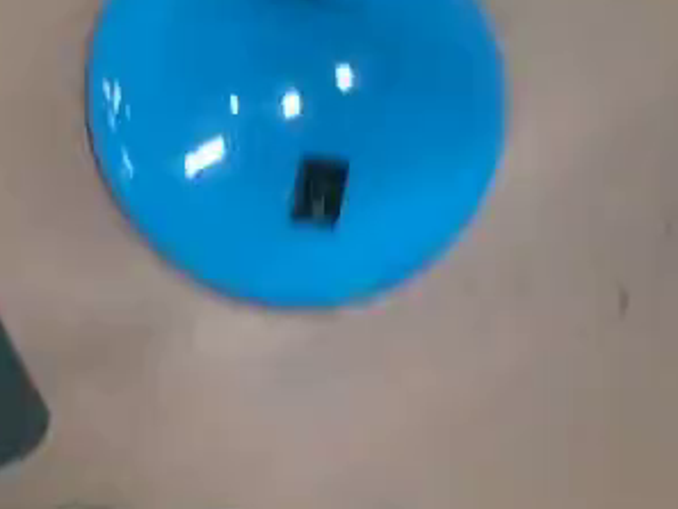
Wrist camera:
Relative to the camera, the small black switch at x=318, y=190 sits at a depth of 10.2 inches.
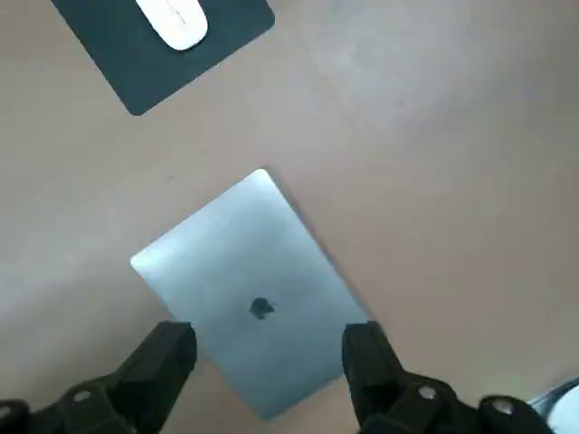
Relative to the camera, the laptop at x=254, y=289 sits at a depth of 18.4 inches.
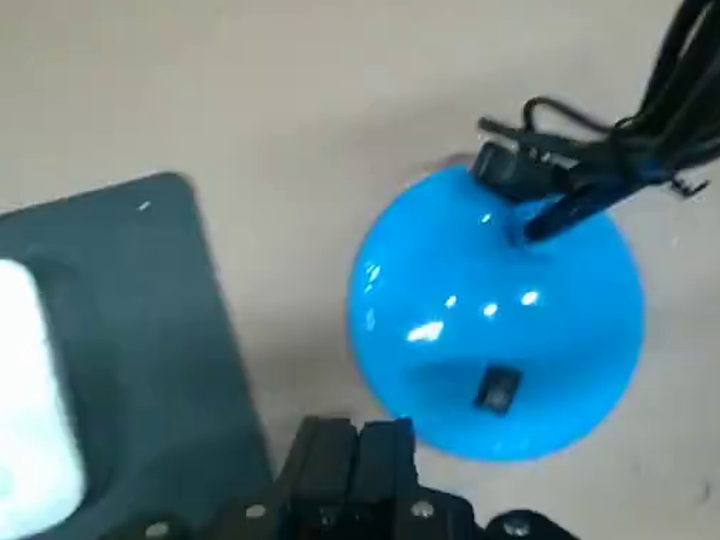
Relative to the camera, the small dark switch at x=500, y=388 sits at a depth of 8.6 inches.
